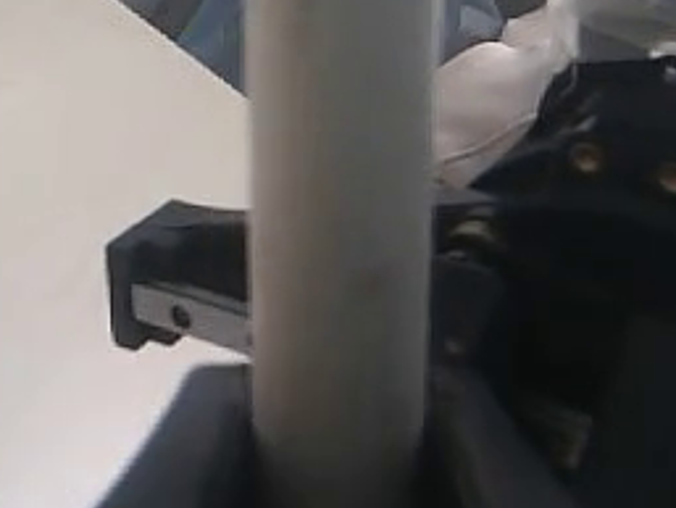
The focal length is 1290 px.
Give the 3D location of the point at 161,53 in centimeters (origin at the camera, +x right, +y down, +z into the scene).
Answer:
(-12.5, -14.2, 90.8)

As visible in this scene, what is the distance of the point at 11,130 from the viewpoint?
691 mm

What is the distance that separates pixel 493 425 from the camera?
10.4cm

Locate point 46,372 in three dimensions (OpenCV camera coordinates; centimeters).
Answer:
(-12.1, 4.8, 54.7)

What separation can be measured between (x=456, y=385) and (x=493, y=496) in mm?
20

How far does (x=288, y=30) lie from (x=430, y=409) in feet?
0.129

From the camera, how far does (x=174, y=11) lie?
1.527 metres

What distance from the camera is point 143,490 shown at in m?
0.093

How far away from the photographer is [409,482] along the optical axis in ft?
0.328

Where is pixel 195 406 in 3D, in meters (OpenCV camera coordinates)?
(-0.012, 0.012, 0.107)

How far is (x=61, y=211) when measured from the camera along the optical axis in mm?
656

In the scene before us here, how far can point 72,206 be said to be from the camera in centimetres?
66.4

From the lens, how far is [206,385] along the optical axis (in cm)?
11.1

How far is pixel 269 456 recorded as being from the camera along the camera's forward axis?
9.8 centimetres
